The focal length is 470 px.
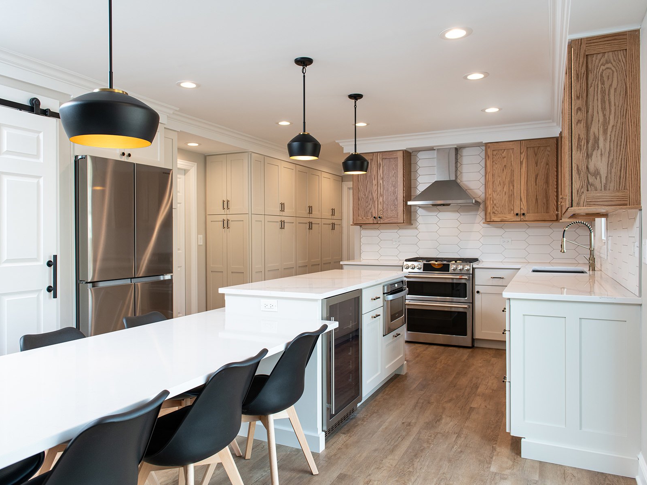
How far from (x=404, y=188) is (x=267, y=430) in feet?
14.0

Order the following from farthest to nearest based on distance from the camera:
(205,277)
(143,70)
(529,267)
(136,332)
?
1. (205,277)
2. (529,267)
3. (143,70)
4. (136,332)

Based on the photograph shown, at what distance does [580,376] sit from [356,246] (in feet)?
17.7

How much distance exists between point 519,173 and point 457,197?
0.71m

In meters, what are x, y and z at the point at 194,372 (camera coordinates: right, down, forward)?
(-0.43, 0.43, 1.55)

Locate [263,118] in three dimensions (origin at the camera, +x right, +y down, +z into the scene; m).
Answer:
(-0.61, -1.26, 4.81)

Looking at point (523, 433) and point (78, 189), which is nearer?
point (523, 433)

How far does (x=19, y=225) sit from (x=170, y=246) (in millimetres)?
1217

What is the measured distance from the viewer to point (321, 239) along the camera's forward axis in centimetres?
752

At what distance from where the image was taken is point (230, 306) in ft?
9.43

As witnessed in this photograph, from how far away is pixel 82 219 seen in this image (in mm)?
3463

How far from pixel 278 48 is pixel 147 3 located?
2.87ft

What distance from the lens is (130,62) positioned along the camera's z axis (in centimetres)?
323

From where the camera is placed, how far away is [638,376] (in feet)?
7.84

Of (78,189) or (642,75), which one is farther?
(78,189)

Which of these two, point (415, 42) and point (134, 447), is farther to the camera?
point (415, 42)

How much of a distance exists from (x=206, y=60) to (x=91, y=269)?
173 centimetres

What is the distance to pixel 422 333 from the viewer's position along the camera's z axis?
543 cm

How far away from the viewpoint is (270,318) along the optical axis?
2639 millimetres

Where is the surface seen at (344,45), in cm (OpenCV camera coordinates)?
(13, -126, 302)

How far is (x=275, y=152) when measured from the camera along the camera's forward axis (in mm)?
6323

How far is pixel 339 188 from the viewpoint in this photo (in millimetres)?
8278

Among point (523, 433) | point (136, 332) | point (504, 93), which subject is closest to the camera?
point (136, 332)
